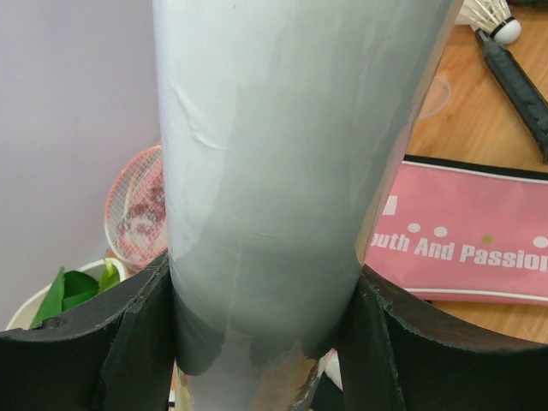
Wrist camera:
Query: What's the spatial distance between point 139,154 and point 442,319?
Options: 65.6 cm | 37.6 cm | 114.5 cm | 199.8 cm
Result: 65.6 cm
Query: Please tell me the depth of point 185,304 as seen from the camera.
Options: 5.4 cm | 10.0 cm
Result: 10.0 cm
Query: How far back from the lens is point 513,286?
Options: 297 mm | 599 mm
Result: 297 mm
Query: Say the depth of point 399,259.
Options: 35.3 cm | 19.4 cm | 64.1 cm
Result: 35.3 cm
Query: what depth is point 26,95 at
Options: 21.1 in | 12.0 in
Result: 21.1 in
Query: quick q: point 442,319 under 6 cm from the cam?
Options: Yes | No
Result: No
